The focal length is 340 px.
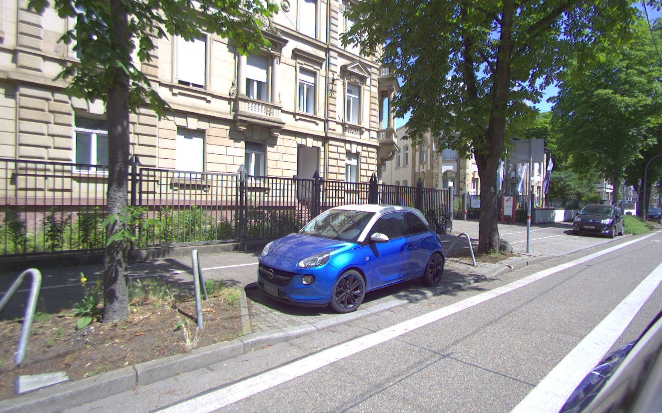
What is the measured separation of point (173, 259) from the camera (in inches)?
299

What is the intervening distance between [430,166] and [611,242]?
56.0 ft

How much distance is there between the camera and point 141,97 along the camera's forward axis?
3.95 meters

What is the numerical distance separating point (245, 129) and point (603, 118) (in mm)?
20694

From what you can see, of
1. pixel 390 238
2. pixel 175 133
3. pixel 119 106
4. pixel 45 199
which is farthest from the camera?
pixel 175 133

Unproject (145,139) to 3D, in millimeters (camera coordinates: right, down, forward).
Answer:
(-6691, -2241, 12652)

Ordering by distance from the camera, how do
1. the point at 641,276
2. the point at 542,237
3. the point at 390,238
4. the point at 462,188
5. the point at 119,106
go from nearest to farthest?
the point at 119,106
the point at 390,238
the point at 641,276
the point at 542,237
the point at 462,188

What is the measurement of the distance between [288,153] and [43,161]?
1131 centimetres

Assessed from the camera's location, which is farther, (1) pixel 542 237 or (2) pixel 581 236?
(2) pixel 581 236

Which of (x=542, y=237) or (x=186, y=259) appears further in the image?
(x=542, y=237)

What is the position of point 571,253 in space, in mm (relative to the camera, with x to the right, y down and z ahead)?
(7855, 1576, 10993)

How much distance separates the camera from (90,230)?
28.1 feet

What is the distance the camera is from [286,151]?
17.0 metres

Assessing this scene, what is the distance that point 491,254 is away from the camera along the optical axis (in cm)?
911

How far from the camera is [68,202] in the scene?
11127 mm

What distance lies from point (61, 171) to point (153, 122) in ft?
11.0

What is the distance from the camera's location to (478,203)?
82.4 ft

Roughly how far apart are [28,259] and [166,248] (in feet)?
7.77

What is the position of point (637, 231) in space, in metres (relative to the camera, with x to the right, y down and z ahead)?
(18.10, 1.63, 19.95)

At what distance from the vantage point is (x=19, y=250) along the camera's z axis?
6573mm

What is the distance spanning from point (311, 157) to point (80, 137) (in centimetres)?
1051

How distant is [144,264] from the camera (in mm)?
6981

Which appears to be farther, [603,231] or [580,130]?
[580,130]
